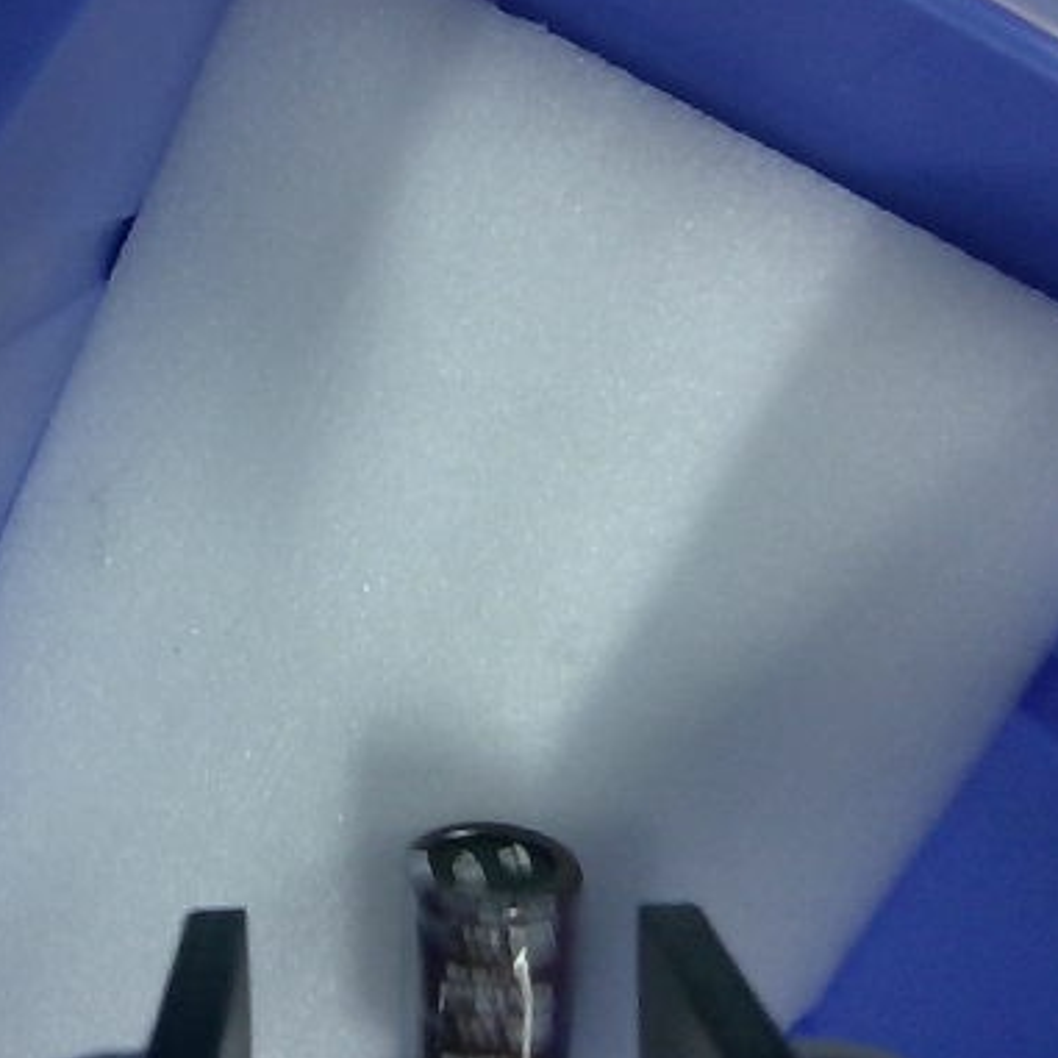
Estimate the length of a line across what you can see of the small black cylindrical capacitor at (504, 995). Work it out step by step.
Physical size ≈ 2.6 cm
Opposite edges: (422, 994), (571, 996)
Size in the image = sqrt((571 - 422)^2 + (996 - 994)^2) = 149 px
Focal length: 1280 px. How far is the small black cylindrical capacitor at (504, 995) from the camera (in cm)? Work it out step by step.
Depth = focal length * physical size / size in the image = 1280 * 2.6 / 149 = 22.3 cm
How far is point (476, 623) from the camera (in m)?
0.235
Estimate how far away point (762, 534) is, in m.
0.232
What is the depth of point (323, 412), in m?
0.226
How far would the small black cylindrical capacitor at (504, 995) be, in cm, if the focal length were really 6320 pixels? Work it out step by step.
Depth = focal length * physical size / size in the image = 6320 * 2.6 / 149 = 110.3 cm
